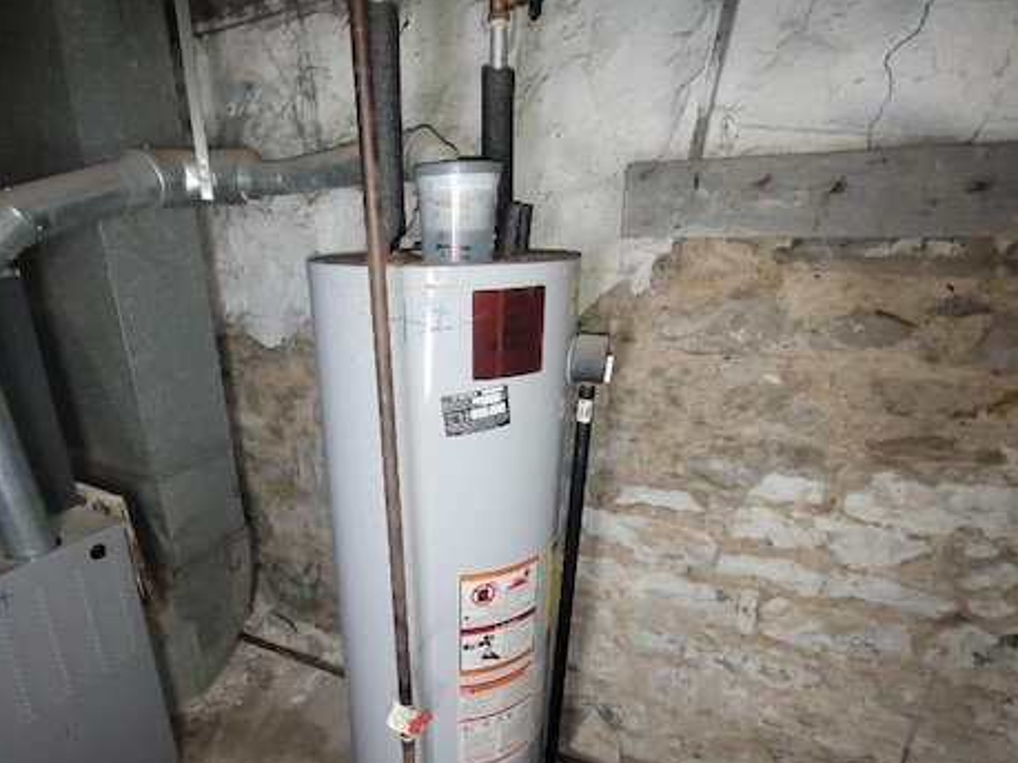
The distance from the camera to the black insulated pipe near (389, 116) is 1.40 metres.
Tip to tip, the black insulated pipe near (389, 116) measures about 0.49 metres.
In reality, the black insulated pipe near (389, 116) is 0.05 metres wide.
